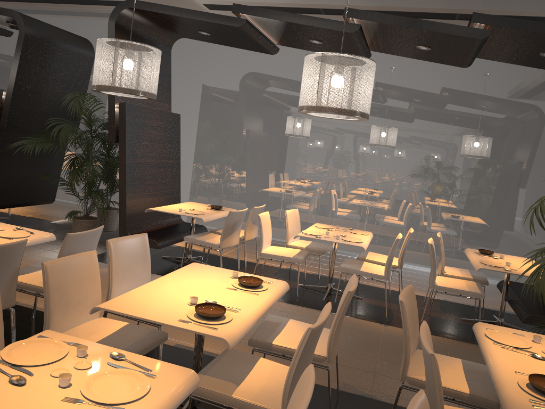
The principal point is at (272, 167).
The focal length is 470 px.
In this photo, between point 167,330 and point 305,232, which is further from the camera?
point 305,232

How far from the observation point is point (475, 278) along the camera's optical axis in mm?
5317

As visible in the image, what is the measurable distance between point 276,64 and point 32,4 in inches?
209

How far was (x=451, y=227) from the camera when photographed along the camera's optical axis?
24.4 feet

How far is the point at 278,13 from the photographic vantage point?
201 inches

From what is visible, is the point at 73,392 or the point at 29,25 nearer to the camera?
the point at 73,392

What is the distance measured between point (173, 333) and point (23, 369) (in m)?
2.33

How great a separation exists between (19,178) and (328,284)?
4.65 metres

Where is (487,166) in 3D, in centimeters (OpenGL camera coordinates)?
(332, 2, -727)

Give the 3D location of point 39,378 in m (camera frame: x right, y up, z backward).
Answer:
(-0.84, -0.76, -1.69)

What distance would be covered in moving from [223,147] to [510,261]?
16.4ft

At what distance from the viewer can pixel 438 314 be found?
5.36 m

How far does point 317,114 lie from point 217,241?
210 centimetres

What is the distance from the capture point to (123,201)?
5667mm

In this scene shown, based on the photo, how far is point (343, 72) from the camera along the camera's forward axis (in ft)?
12.6

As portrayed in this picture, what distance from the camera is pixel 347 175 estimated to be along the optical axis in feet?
25.8

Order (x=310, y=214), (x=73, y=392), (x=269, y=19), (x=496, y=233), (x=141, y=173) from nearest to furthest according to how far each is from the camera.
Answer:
(x=73, y=392)
(x=269, y=19)
(x=141, y=173)
(x=496, y=233)
(x=310, y=214)

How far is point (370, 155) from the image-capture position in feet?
25.5

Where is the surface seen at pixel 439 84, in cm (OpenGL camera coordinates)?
(266, 131, -747)

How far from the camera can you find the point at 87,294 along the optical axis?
9.37 ft

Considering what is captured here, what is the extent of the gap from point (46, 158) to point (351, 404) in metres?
5.94

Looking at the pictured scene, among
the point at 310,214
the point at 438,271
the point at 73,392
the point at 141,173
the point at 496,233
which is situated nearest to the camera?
the point at 73,392

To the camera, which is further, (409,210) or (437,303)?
(409,210)
